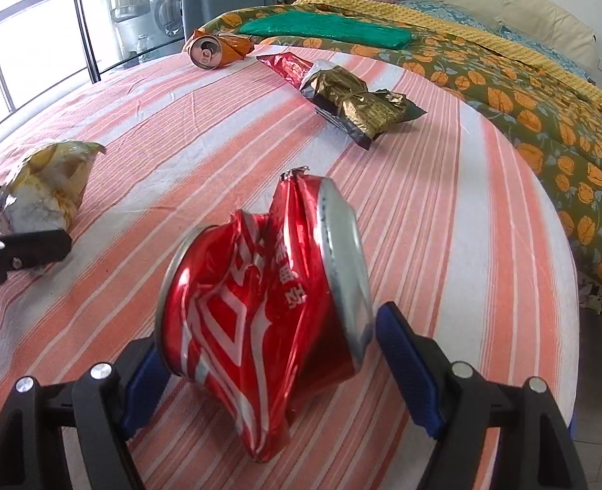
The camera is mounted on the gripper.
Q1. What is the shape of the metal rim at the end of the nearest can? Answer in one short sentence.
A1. The metal rim is round.

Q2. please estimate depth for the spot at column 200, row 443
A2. 8.3 centimeters

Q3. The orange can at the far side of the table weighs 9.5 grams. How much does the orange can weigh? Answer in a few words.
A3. 9.5 grams

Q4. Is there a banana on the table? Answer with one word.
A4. No

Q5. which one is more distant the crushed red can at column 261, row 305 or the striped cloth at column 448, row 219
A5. the striped cloth

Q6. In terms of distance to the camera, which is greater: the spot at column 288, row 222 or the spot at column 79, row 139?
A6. the spot at column 79, row 139

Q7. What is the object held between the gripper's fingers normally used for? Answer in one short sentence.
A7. It is normally used to hold a drink.

